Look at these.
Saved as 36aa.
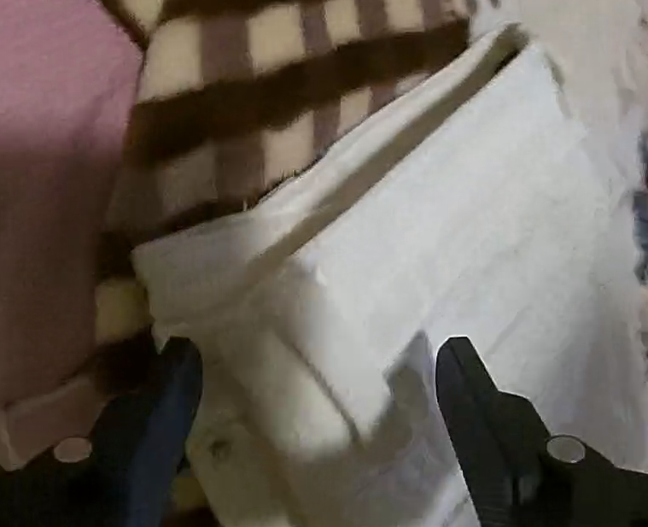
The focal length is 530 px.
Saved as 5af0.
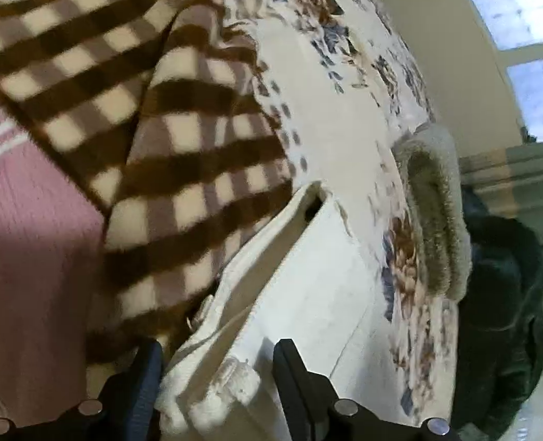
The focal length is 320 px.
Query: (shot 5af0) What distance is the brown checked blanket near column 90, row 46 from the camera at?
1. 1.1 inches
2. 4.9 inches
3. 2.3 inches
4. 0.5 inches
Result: 2. 4.9 inches
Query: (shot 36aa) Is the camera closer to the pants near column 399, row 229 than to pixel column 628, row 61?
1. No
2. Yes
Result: 2. Yes
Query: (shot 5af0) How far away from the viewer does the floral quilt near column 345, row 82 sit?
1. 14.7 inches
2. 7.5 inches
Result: 1. 14.7 inches
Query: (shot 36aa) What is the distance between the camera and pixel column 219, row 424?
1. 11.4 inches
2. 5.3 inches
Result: 2. 5.3 inches
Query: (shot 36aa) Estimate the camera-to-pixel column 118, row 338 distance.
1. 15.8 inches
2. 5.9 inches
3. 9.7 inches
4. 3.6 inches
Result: 2. 5.9 inches
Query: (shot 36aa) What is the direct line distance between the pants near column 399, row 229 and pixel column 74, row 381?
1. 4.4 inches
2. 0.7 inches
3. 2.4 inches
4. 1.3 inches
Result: 1. 4.4 inches
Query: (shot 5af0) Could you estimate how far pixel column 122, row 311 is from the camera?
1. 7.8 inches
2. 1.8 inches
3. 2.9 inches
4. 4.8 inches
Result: 4. 4.8 inches
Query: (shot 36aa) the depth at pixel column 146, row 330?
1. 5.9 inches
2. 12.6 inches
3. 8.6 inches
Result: 1. 5.9 inches
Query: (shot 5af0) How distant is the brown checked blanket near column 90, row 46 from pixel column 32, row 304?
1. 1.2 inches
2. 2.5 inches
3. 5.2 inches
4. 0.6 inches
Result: 3. 5.2 inches
